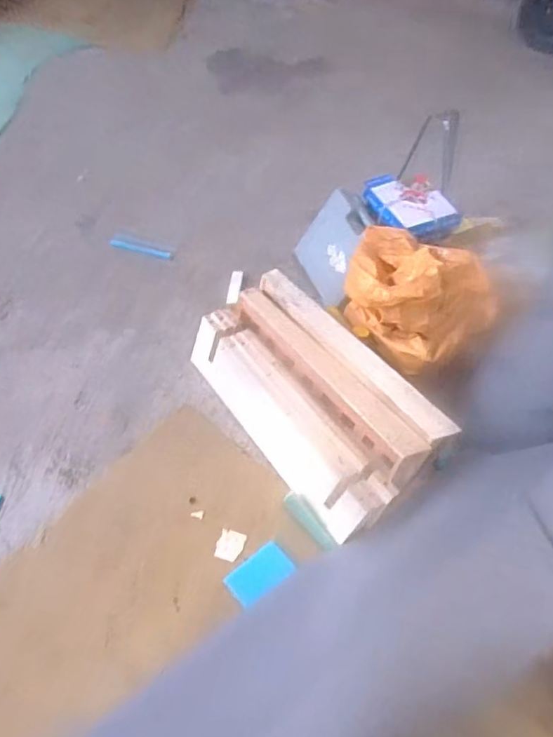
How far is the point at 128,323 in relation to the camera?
70.26 inches

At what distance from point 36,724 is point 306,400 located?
3.365 ft

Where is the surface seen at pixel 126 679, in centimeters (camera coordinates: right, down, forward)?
(-36.5, 75.8, 129.9)

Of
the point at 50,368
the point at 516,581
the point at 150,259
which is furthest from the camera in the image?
the point at 150,259

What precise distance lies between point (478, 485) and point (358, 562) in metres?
0.372

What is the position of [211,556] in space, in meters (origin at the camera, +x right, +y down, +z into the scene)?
(-0.177, 0.511, 1.450)

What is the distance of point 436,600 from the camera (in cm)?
133.3

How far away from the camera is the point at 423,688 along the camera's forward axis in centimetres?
124.1

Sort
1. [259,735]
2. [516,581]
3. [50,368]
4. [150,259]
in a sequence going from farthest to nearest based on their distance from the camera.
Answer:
1. [150,259]
2. [50,368]
3. [516,581]
4. [259,735]

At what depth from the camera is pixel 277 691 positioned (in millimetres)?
1221

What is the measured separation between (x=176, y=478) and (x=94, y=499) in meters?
0.233

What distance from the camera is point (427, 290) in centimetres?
144.8

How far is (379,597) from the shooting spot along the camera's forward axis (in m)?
1.368

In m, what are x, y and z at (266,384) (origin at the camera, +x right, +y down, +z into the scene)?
(-0.030, 0.048, 1.584)

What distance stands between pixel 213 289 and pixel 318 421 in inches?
28.07

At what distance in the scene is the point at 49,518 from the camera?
1.461 m

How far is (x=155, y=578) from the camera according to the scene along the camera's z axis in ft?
4.550

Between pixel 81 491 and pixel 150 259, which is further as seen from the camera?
pixel 150 259

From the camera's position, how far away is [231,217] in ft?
7.017

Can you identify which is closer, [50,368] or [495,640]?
[495,640]

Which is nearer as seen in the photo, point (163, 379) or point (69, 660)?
point (69, 660)

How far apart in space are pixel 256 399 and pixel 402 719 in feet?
2.886

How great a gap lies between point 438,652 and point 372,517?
1.108 feet
